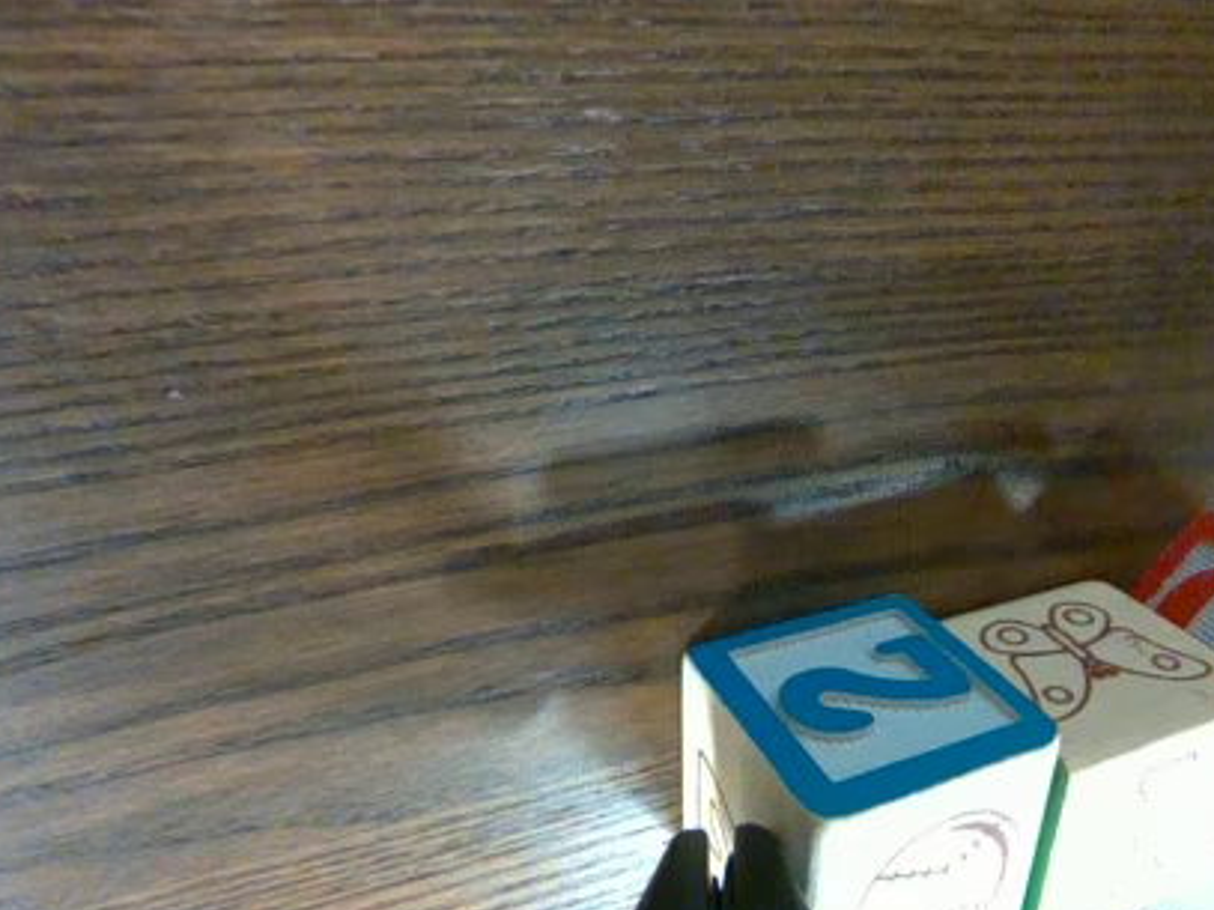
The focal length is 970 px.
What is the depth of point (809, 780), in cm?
9.1
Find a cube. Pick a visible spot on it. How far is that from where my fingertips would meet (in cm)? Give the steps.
Where the fingertips would meet: pixel (720, 879), depth: about 9.5 cm
Cube: pixel (869, 744), depth: about 9.5 cm
Forward = object depth - fingertip depth = 9.5 - 9.5 = 0.0 cm
Right of the fingertips: about 1.5 cm
Down from the fingertips: about -1.3 cm
Straight-line distance = sqrt(forward^2 + right^2 + down^2) = sqrt(0.0^2 + 1.5^2 + (-1.3)^2) = 2.0 cm
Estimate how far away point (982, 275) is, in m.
0.10
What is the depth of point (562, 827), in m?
0.11
